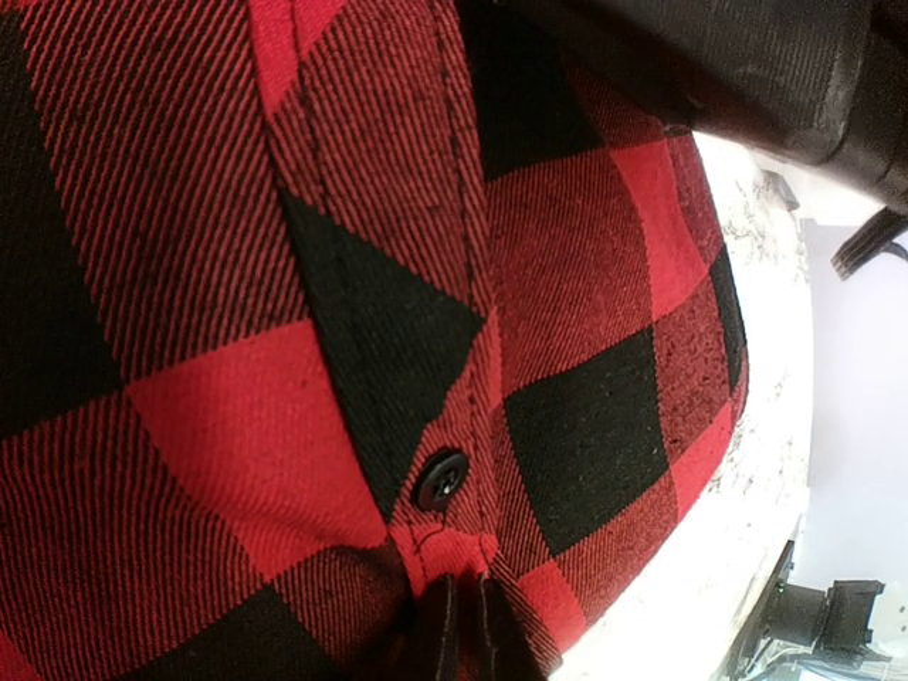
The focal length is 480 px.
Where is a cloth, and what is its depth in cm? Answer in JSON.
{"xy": [327, 244], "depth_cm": 6.0}
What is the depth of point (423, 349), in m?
0.072
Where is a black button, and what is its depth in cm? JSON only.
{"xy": [443, 475], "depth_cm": 8.0}
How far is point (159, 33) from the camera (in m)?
0.041
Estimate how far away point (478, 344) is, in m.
0.082
